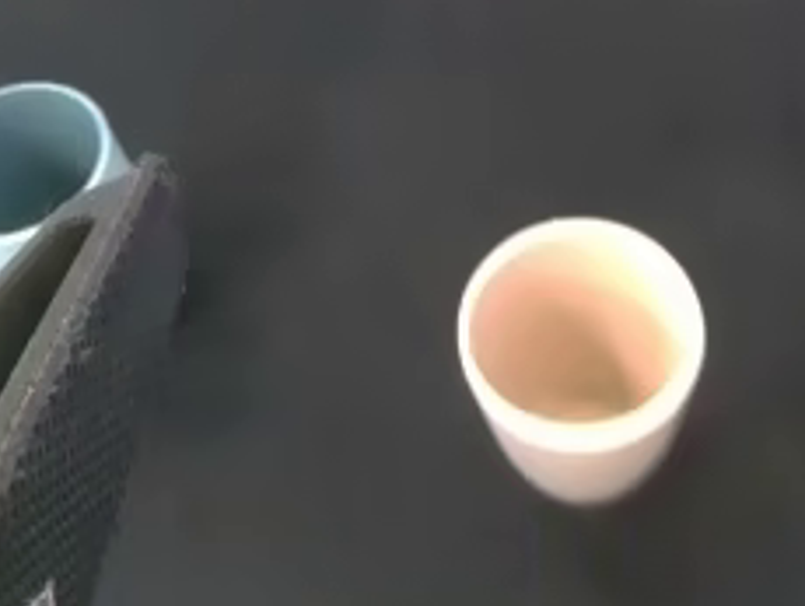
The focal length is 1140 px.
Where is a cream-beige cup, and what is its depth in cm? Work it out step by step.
Position in the image: (582, 313)
Edges: (488, 257), (671, 440)
Size in pixels = √((671 - 488)² + (440 - 257)²) = 259 px
Actual size ≈ 8.4 cm
Depth = focal length · actual size / size in pixels = 1140 · 8.4 / 259 = 37.0 cm
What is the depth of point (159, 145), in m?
0.539
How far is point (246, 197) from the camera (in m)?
0.520
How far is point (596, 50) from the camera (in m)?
0.546
